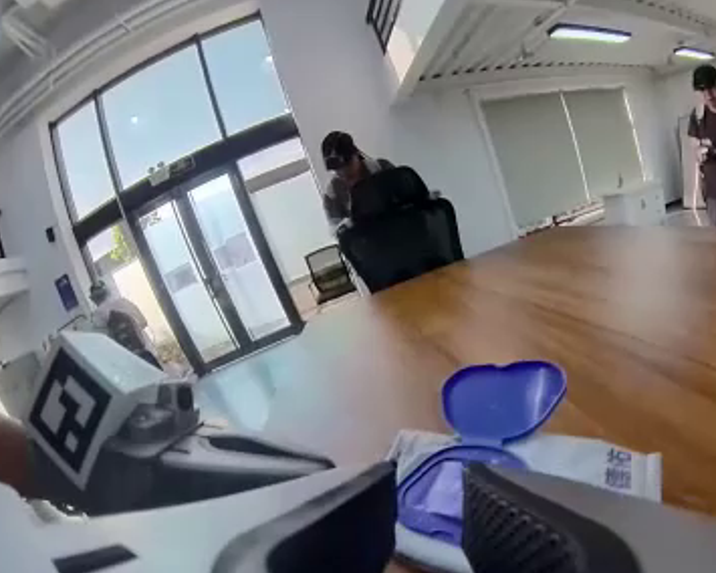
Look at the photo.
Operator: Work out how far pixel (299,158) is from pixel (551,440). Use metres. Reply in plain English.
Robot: It's about 4.50 meters.
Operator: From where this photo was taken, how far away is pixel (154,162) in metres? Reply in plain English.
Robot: Roughly 3.99 meters from the viewpoint.
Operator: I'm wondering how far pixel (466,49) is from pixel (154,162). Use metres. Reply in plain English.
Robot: Close to 4.32 meters.
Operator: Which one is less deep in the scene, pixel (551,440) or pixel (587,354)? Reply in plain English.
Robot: The closer one is pixel (551,440).
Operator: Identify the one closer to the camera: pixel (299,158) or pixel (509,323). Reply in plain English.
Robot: The closer one is pixel (509,323).
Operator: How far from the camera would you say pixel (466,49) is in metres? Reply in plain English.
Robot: About 2.99 meters from the camera.
